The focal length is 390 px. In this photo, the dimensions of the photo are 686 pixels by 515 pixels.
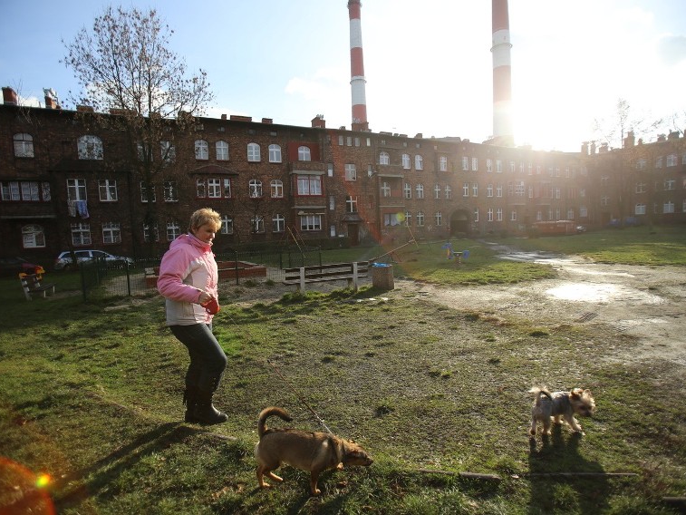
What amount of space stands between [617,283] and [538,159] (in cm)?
5197

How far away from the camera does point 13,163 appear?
27.3m

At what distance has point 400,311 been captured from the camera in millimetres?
9526

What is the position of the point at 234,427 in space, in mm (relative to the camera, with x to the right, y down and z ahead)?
(-1147, 1793, 4143)

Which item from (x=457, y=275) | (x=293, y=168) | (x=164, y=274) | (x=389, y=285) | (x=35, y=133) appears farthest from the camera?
(x=293, y=168)

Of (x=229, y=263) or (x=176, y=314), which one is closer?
(x=176, y=314)

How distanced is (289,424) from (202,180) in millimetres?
32331

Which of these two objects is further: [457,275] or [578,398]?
[457,275]

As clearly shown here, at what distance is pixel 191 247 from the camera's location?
4032mm

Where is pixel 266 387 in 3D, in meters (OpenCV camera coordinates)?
(-1.02, 1.74, 5.25)

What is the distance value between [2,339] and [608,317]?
41.9 ft

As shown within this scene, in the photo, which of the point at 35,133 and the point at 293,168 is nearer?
the point at 35,133

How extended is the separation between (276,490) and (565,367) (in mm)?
4372

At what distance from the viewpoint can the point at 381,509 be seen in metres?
2.82

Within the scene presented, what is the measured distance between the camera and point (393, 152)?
143 feet

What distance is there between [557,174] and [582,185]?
20.3ft

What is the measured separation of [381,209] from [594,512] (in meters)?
40.2

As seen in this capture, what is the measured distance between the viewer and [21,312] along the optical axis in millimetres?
11426

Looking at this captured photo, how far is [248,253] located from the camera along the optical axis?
62.9ft

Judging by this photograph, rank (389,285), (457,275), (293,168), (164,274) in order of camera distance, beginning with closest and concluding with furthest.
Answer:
(164,274) < (389,285) < (457,275) < (293,168)

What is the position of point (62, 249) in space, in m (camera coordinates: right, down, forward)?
(-20.37, -0.56, 28.76)

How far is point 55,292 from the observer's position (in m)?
15.6

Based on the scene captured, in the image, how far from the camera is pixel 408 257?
2478 cm
